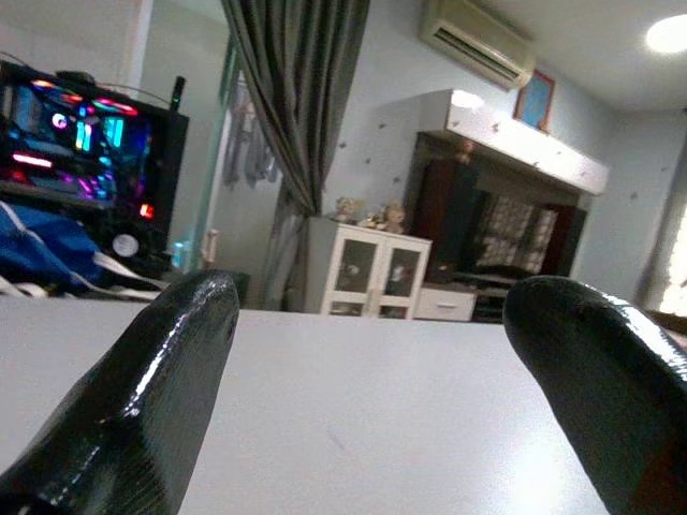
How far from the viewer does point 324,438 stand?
0.400 meters

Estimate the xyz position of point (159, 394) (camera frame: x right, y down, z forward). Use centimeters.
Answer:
(-2.6, 2.0, 6.2)

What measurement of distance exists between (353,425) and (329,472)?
0.088m

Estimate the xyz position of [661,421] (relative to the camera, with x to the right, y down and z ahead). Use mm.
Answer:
(45, 24, 61)

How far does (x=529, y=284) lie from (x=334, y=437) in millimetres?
354

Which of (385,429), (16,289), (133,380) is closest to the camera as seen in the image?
(133,380)

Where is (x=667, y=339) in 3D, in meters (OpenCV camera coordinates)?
(0.051, 0.013, 0.068)

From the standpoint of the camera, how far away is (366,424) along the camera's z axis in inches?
17.44

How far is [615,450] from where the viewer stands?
0.233ft

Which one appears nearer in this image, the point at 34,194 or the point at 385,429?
the point at 385,429

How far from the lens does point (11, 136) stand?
3.486 feet

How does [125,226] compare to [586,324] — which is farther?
[125,226]

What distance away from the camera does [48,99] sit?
3.557ft

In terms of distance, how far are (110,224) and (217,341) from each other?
3.196 feet

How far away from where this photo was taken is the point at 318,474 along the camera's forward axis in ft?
1.131

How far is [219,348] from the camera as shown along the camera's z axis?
90 mm

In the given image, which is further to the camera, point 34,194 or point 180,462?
point 34,194

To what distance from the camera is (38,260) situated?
2.426ft

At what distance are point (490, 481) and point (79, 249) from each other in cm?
78.5

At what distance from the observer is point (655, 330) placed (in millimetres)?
69

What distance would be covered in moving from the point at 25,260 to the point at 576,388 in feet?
2.841

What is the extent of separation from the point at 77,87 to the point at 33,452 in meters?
1.301

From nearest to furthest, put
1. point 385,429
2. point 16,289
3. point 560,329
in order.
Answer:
point 560,329 → point 385,429 → point 16,289
